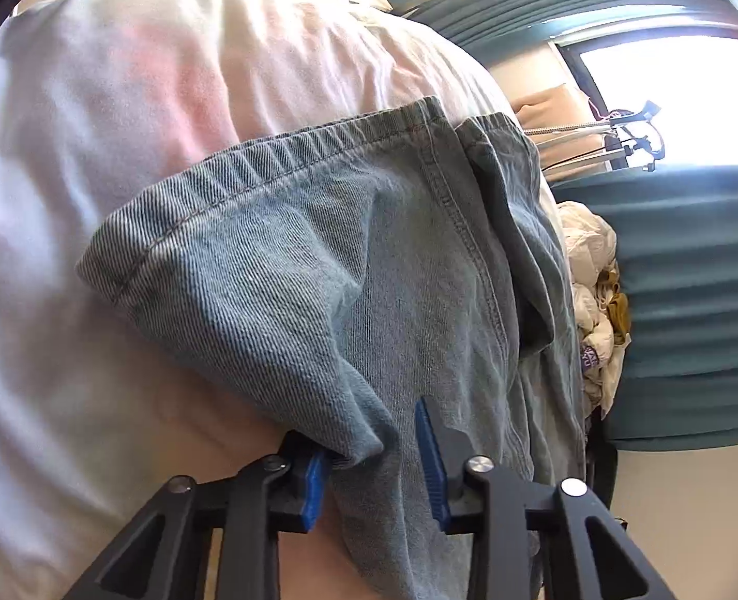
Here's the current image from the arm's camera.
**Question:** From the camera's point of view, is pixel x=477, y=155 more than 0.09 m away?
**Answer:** yep

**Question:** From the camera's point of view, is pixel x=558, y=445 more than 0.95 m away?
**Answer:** nope

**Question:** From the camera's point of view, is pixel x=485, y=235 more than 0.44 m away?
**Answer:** nope

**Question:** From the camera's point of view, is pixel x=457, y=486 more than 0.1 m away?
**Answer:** nope

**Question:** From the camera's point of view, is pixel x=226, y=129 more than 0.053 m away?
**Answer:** yep

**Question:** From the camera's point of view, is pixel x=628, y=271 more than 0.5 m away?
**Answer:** yep

